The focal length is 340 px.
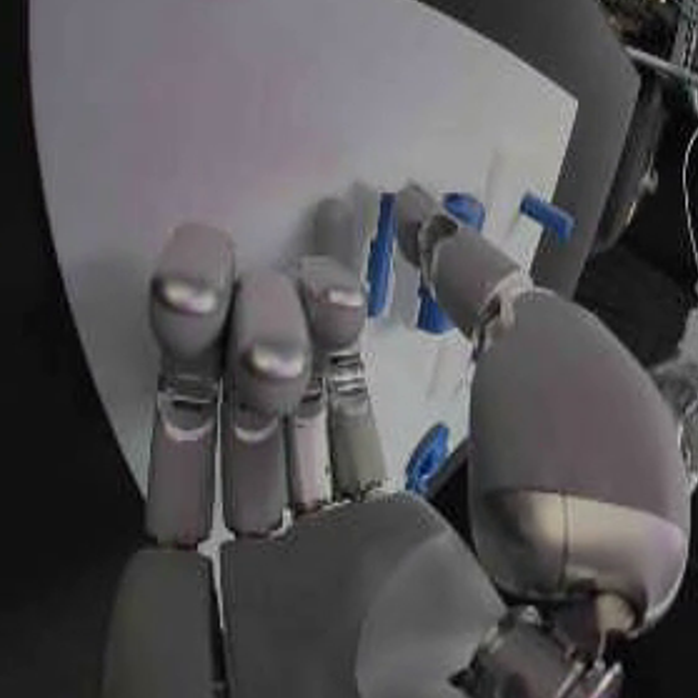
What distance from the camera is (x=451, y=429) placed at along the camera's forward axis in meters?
0.397

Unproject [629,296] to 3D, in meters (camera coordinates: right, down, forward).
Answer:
(1.907, -0.241, 1.770)

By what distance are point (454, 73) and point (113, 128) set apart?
145 mm

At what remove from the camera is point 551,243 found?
0.369m

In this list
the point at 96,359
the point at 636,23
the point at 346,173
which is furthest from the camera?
the point at 636,23

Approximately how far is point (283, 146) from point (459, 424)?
375 millimetres

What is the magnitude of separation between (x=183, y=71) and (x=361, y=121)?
69 millimetres

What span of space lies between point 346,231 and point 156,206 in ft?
0.257

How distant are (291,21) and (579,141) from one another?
0.360 meters

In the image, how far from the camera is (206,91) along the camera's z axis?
8.2cm

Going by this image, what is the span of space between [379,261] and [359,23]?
78mm

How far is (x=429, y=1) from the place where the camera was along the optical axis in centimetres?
10.8

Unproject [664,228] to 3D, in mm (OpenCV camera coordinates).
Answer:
(2523, -711, 1852)

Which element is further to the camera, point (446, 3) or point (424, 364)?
point (424, 364)

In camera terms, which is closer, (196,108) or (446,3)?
(196,108)

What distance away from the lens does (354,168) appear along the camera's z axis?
128 millimetres

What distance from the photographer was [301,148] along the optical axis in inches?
4.35

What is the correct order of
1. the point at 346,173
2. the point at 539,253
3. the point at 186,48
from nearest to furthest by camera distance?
1. the point at 186,48
2. the point at 346,173
3. the point at 539,253

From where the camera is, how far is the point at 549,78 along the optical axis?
192 millimetres

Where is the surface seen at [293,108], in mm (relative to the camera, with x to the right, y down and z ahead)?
(-20, -64, 101)

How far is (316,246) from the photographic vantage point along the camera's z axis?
0.136m

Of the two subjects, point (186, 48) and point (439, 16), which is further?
point (439, 16)

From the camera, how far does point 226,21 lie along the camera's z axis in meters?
0.075
